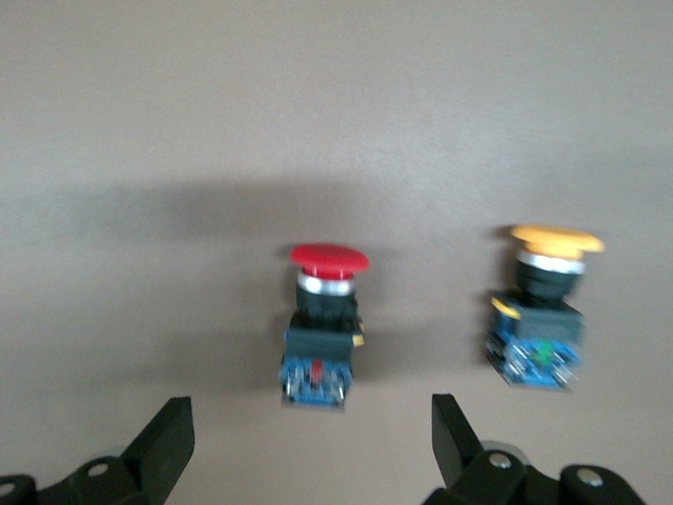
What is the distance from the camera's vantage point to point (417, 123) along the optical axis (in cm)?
20.7

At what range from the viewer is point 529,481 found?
0.326ft

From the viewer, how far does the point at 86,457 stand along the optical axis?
0.23m

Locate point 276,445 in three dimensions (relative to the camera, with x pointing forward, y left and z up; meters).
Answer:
(0.235, 0.036, -0.111)

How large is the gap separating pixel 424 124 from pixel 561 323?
0.388 feet

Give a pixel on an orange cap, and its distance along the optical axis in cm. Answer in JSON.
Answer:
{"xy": [557, 241], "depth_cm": 18.7}

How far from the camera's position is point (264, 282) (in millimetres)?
220

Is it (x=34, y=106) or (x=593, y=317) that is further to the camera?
(x=593, y=317)

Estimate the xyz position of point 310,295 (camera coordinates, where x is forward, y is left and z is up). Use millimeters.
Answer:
(194, 13, -19)

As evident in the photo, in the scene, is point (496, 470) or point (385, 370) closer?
point (496, 470)

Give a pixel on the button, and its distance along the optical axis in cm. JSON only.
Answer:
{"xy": [322, 320], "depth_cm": 19.9}

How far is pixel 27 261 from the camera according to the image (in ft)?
0.71

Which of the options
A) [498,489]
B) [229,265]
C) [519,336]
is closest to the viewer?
[498,489]

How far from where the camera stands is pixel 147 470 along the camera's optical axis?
0.11m

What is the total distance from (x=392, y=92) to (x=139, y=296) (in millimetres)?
172

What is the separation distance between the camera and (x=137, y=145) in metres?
0.21

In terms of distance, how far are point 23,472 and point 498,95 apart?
13.27 inches

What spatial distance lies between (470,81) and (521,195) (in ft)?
0.21

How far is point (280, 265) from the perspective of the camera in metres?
0.22
